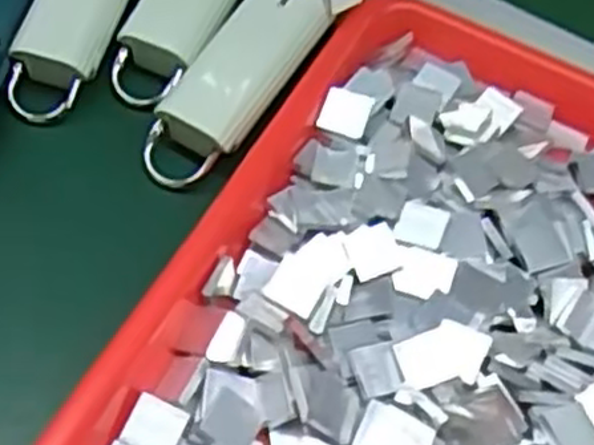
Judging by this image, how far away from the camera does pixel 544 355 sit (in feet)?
1.211

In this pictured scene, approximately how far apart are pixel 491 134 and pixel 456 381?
0.133 meters

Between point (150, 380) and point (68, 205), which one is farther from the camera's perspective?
point (68, 205)

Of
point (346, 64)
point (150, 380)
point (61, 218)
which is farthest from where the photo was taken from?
point (346, 64)

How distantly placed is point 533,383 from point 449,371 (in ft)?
0.114

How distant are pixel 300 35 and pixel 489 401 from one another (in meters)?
0.198

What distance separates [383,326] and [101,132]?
0.155m

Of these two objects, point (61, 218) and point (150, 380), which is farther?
point (61, 218)

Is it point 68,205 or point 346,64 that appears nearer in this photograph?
point 68,205

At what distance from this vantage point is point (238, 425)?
0.338 m

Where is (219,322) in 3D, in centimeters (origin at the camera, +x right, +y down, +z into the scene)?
(-3.0, 3.9, 34.9)

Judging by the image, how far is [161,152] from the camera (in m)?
0.411

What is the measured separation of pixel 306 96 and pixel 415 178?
63 mm

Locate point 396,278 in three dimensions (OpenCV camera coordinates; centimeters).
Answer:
(4.1, 2.3, 38.0)

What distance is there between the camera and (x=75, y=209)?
385 mm

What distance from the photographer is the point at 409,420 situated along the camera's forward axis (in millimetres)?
342

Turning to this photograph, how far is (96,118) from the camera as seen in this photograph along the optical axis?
1.364ft

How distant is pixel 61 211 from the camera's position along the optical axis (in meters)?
0.383

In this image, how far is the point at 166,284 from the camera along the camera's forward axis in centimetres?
34.9

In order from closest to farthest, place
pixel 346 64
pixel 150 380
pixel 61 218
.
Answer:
pixel 150 380
pixel 61 218
pixel 346 64

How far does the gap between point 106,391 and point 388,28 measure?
23.0 centimetres

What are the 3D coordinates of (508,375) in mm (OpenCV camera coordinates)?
(81, 59, 357)

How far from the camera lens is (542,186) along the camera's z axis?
421 mm
